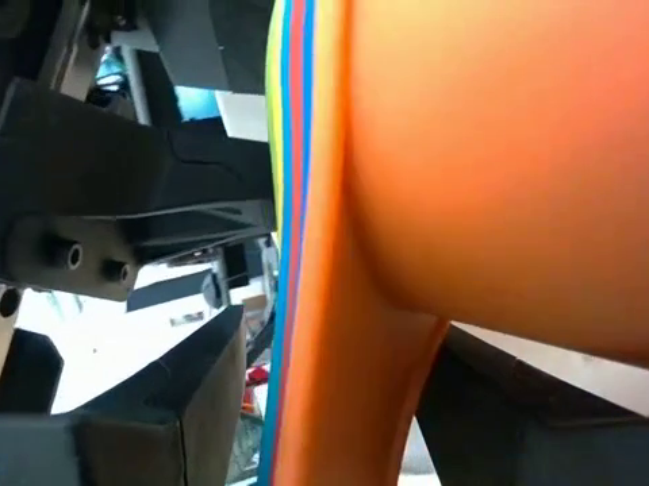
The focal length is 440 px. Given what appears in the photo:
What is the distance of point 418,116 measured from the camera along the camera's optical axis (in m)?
0.06

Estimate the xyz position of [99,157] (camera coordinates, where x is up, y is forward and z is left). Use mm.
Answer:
(20, 97, 52)

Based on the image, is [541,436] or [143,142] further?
[143,142]

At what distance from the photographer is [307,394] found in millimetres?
64

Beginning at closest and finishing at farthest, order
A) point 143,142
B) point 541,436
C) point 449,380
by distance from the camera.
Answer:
point 541,436 < point 449,380 < point 143,142

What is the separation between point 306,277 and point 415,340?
0.03 metres

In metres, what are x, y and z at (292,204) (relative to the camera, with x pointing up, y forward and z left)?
(0.006, 0.065, 0.005)

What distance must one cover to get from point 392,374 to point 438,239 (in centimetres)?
2.9

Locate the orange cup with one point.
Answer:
(506, 162)

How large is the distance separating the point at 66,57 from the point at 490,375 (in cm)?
11.3

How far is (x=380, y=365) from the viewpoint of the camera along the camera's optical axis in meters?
0.07

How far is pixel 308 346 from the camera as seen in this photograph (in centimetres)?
6.3

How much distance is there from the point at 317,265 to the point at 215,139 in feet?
0.20

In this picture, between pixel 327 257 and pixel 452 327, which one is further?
pixel 452 327

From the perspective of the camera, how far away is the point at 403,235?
0.06m

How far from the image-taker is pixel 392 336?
0.247 ft

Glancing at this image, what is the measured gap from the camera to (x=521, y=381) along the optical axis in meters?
0.07

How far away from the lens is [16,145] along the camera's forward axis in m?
0.08
